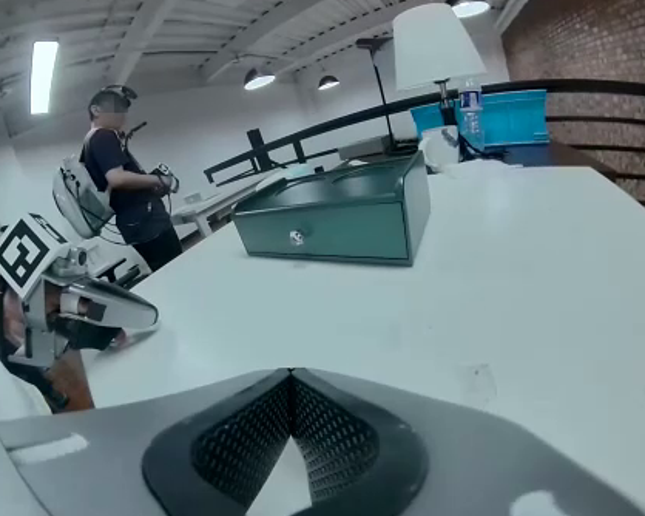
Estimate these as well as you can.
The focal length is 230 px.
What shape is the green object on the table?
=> It is a rectangular box shape.
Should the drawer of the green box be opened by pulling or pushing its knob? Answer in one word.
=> Pulling
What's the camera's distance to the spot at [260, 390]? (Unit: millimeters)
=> 81mm.
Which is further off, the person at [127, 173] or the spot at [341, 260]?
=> The person at [127, 173].
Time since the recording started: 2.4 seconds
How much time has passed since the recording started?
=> 2.4 seconds
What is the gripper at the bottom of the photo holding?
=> Nothing, it's empty
